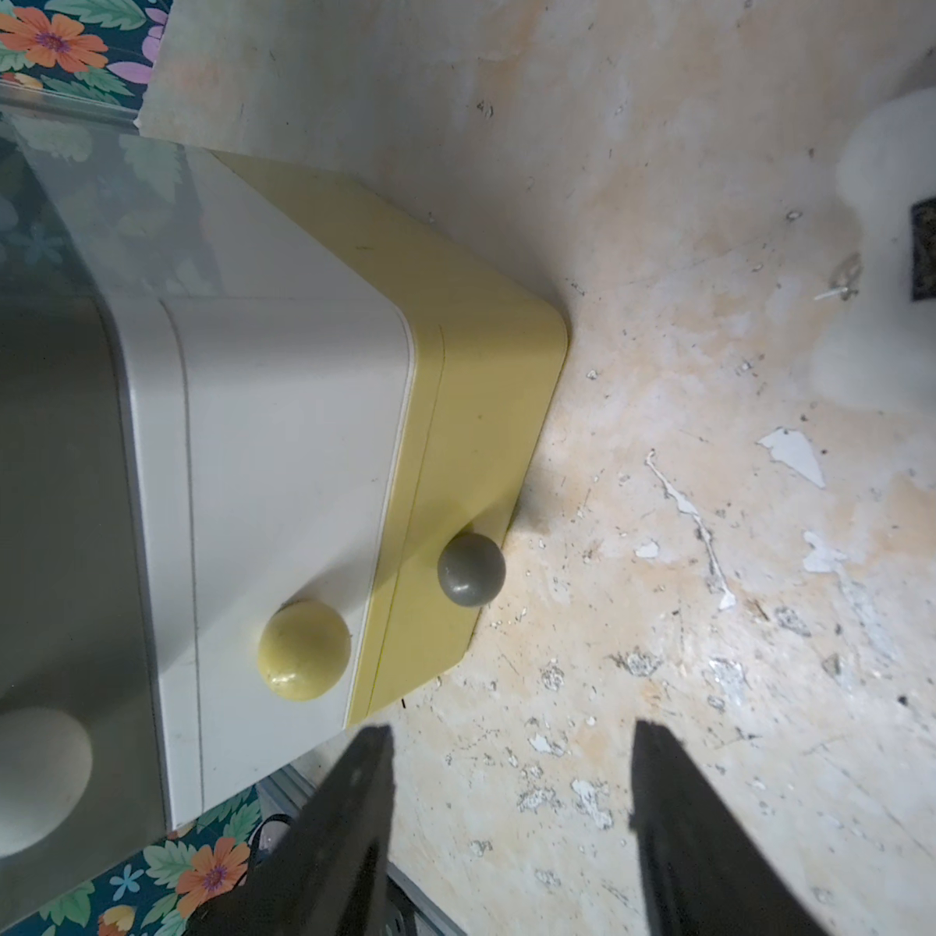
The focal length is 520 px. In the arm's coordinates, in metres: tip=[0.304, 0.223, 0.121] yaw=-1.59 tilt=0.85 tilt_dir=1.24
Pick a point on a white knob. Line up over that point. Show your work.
White knob: at (8, 782)
Where the gripper would land: (758, 569)
Gap right in the picture ≈ -0.091 m
Gap up in the picture ≈ -0.025 m
Picture right, in the arm's axes = (cos(yaw), sin(yaw)) = (cos(-1.59), sin(-1.59)) = (-0.019, -1.000)
Picture up, in the arm's axes = (-sin(yaw), cos(yaw)) = (1.000, -0.019)
Move = gap right × picture right + gap up × picture up = -0.091 × (-0.019, -1.000) + (-0.025) × (1.000, -0.019) = (-0.023, 0.091) m
New position = tip + move = (0.304, 0.223) + (-0.023, 0.091) = (0.281, 0.314) m
Distance to move = √((-0.023)² + 0.091²) = 0.094 m
Lined up already (within 0.02 m)? 0.094 ≥ 0.02, so no
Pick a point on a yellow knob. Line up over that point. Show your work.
Yellow knob: at (304, 648)
Where the gripper would land: (758, 569)
Gap right in the picture ≈ -0.092 m
Gap up in the picture ≈ -0.023 m
Picture right, in the arm's axes = (cos(yaw), sin(yaw)) = (cos(-1.59), sin(-1.59)) = (-0.019, -1.000)
Picture up, in the arm's axes = (-sin(yaw), cos(yaw)) = (1.000, -0.019)
Move = gap right × picture right + gap up × picture up = -0.092 × (-0.019, -1.000) + (-0.023) × (1.000, -0.019) = (-0.021, 0.092) m
New position = tip + move = (0.304, 0.223) + (-0.021, 0.092) = (0.283, 0.315) m
Distance to move = √((-0.021)² + 0.092²) = 0.094 m
Lined up already (within 0.02 m)? 0.094 ≥ 0.02, so no
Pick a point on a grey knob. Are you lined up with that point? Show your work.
Grey knob: at (470, 568)
Where the gripper would land: (758, 569)
Gap right in the picture ≈ -0.092 m
Gap up in the picture ≈ -0.018 m
Picture right, in the arm's axes = (cos(yaw), sin(yaw)) = (cos(-1.59), sin(-1.59)) = (-0.019, -1.000)
Picture up, in the arm's axes = (-sin(yaw), cos(yaw)) = (1.000, -0.019)
Move = gap right × picture right + gap up × picture up = -0.092 × (-0.019, -1.000) + (-0.018) × (1.000, -0.019) = (-0.016, 0.092) m
New position = tip + move = (0.304, 0.223) + (-0.016, 0.092) = (0.288, 0.315) m
Distance to move = √((-0.016)² + 0.092²) = 0.093 m
Lined up (within 0.02 m)? 0.093 ≥ 0.02, so no
